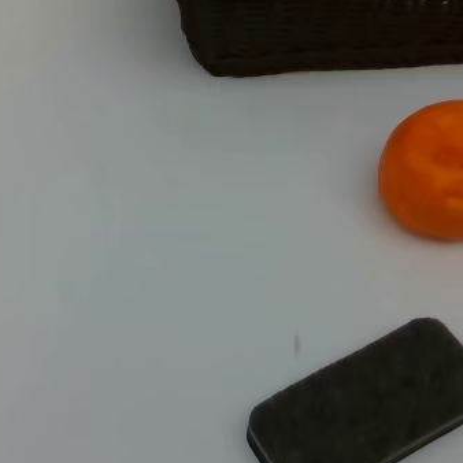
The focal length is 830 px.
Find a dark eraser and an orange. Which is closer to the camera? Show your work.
Dark eraser: pixel (371, 410), depth ≈ 37.9 cm
Orange: pixel (454, 169), depth ≈ 42.1 cm
Compare the depths: 37.9 < 42.1
Closer to the camera: dark eraser
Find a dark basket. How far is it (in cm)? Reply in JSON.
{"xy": [382, 14], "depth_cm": 48.1}
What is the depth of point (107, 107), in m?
0.51
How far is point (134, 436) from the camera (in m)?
0.39
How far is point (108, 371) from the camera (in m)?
0.41
